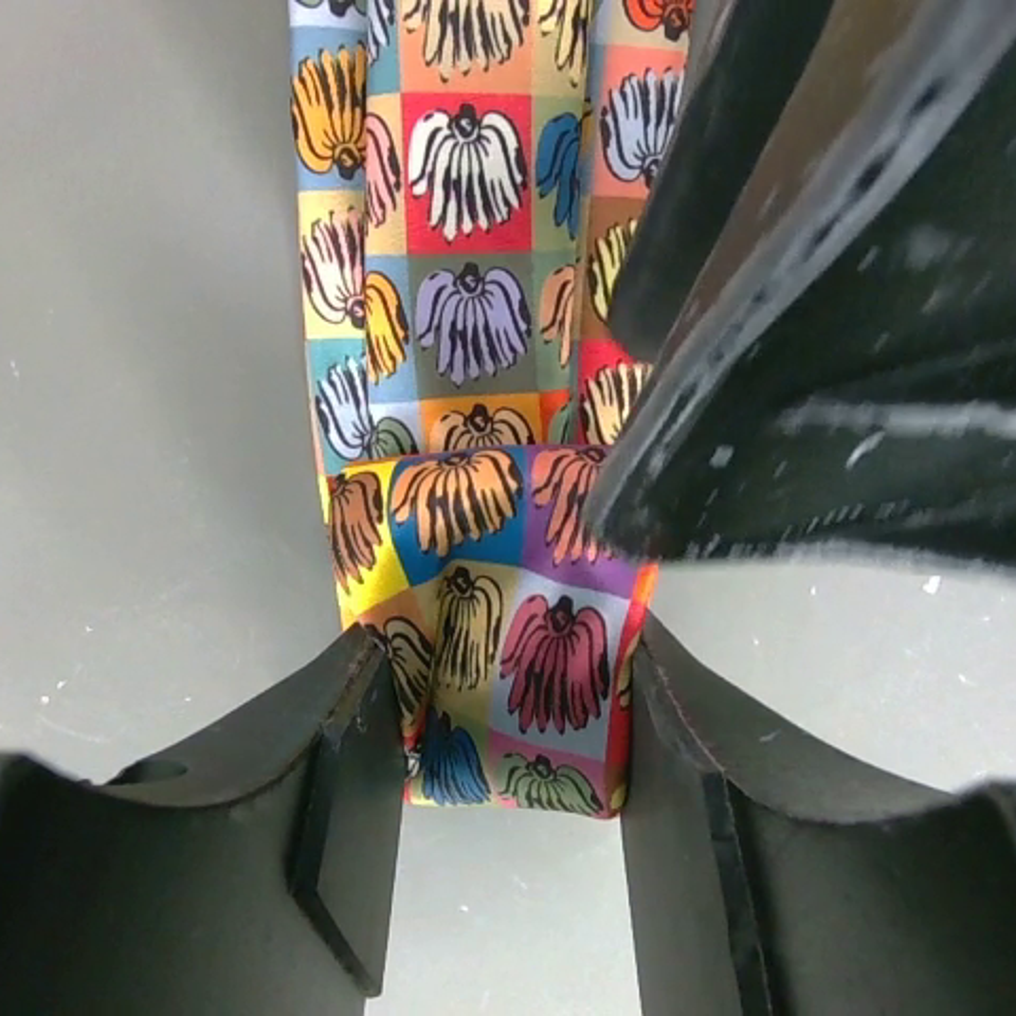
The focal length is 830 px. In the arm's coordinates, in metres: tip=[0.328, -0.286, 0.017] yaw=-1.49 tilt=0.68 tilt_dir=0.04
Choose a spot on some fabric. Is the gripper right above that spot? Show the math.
Fabric: pixel (481, 138)
Where the gripper would land: (509, 615)
Gap right in the image: about -0.004 m
Gap up in the image: about 0.078 m
Image right, in the arm's axes = (cos(yaw), sin(yaw)) = (cos(-1.49), sin(-1.49)) = (0.081, -0.997)
Image up, in the arm's axes = (-sin(yaw), cos(yaw)) = (0.997, 0.081)
Move = gap right * image right + gap up * image up = -0.004 * (0.081, -0.997) + 0.078 * (0.997, 0.081) = (0.077, 0.010) m
New position = tip + move = (0.328, -0.286) + (0.077, 0.010) = (0.405, -0.276) m
Length of the move = sqrt(0.077^2 + 0.010^2) = 0.078 m
Lined up (within 0.02 m)? 0.078 >= 0.02, so no
